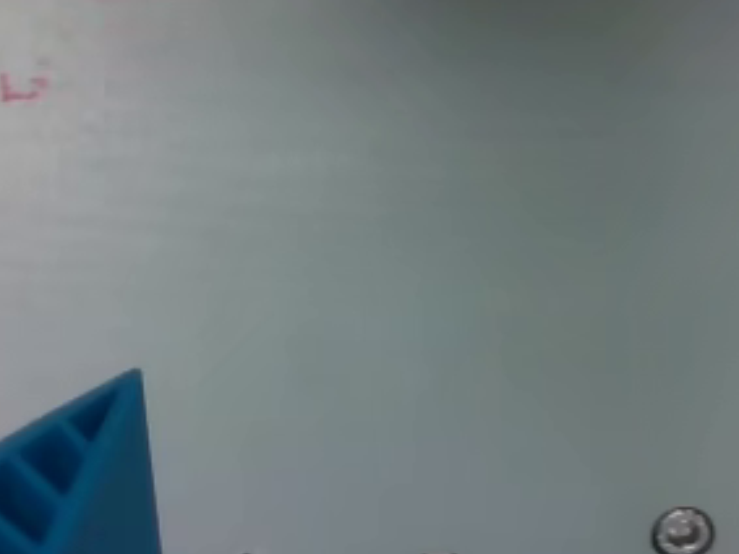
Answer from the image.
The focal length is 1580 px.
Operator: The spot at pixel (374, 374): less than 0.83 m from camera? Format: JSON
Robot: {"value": true}
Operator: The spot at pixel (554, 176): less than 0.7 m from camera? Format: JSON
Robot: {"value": true}
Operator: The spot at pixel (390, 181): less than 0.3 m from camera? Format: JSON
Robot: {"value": false}
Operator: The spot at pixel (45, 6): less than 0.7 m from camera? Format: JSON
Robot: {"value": true}
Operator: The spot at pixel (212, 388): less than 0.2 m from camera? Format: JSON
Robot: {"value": false}
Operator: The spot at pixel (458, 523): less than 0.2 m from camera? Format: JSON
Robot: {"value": false}
